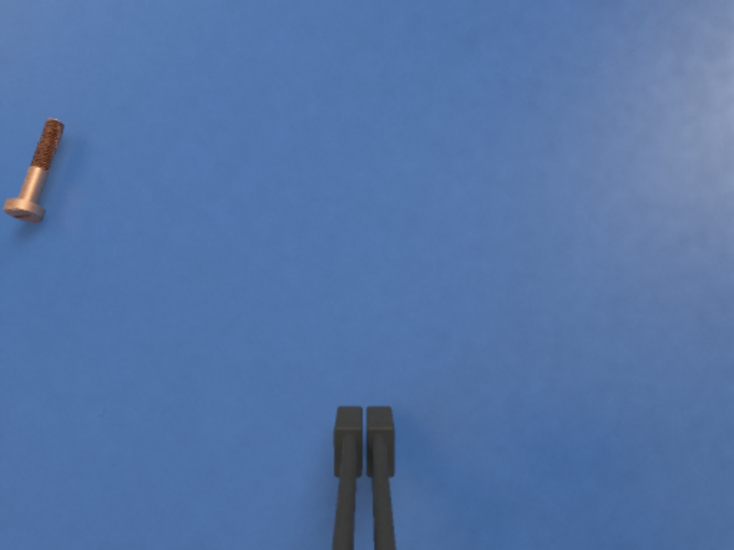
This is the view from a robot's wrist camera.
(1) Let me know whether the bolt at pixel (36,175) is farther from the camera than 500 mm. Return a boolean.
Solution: False
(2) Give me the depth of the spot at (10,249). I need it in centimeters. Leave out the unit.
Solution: 21.9
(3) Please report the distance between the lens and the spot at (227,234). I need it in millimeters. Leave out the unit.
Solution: 173
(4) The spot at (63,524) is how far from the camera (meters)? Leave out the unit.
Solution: 0.156
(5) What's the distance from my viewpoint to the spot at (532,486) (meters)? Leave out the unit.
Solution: 0.111
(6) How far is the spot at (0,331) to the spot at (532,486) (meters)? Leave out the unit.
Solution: 0.222
